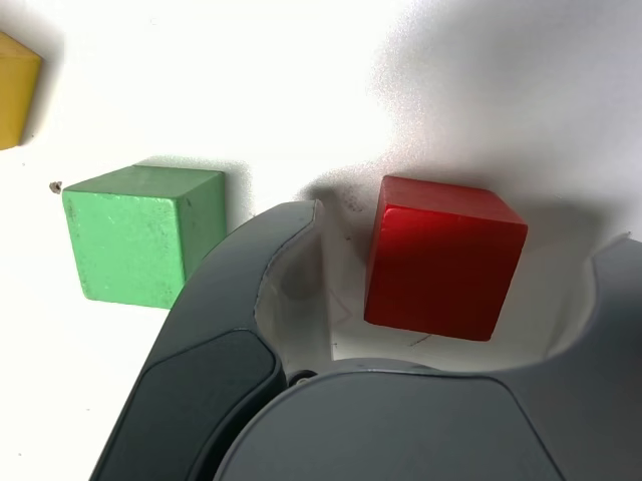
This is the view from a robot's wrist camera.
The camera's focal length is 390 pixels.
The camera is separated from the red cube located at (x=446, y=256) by 111 millimeters.
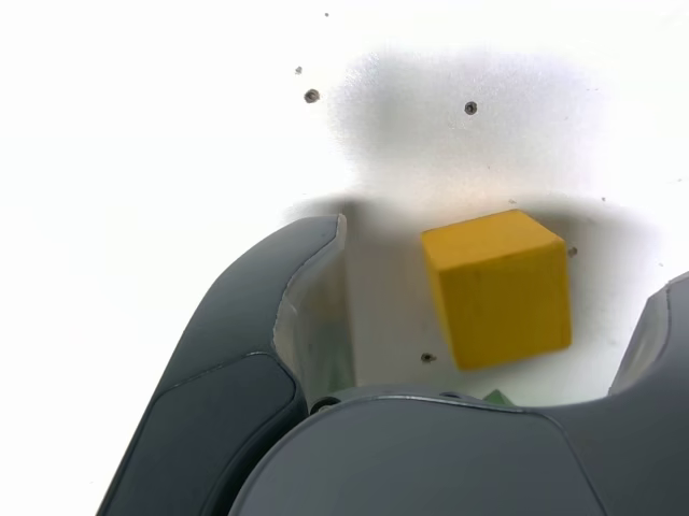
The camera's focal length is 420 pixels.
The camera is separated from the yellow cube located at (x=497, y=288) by 132 millimeters.
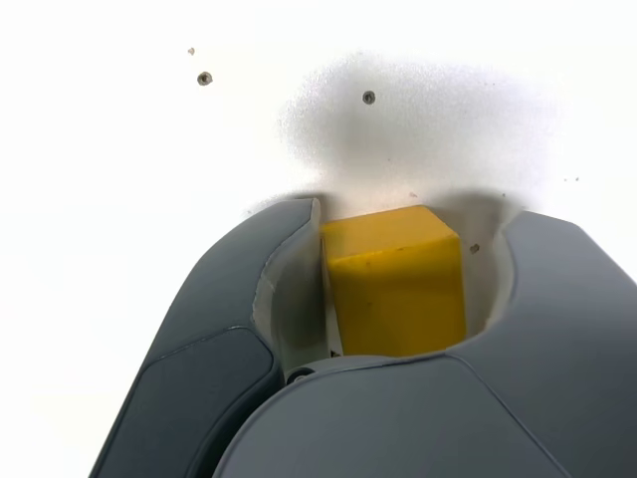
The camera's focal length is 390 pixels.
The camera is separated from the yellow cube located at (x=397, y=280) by 112 millimeters.
